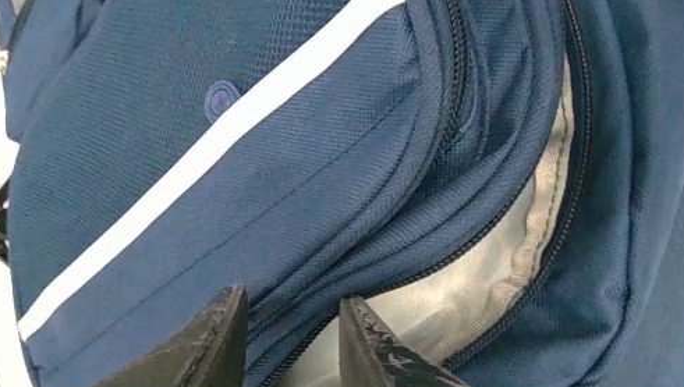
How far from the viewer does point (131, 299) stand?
0.204m

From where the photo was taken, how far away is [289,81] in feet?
0.540

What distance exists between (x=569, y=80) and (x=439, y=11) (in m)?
0.038

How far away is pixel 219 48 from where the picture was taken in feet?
0.609

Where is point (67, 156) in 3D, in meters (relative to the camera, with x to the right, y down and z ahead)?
(-0.112, -0.015, 0.236)

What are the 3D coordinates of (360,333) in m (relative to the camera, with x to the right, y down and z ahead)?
(0.003, 0.025, 0.108)

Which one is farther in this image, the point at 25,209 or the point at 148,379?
the point at 25,209

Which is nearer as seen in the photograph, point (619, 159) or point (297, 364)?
point (619, 159)

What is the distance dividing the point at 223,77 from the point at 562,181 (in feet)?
0.330

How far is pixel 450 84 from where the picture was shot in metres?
0.138

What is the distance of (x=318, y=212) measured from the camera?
151 millimetres

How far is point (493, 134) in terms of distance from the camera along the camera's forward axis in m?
0.142

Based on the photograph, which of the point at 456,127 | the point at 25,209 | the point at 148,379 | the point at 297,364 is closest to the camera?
the point at 148,379

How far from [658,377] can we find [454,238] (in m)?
0.089

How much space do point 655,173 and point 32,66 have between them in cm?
27.8

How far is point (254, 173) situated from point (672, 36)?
0.112 metres

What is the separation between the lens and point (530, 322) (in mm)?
153

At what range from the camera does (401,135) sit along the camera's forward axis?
0.141 meters

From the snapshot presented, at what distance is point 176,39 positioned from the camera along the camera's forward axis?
20.0 centimetres

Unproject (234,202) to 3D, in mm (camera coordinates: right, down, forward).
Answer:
(-32, 3, 174)

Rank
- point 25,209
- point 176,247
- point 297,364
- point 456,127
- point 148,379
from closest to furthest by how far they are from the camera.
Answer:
point 148,379 → point 456,127 → point 297,364 → point 176,247 → point 25,209

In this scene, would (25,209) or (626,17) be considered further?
(25,209)

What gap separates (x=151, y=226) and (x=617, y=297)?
141 millimetres
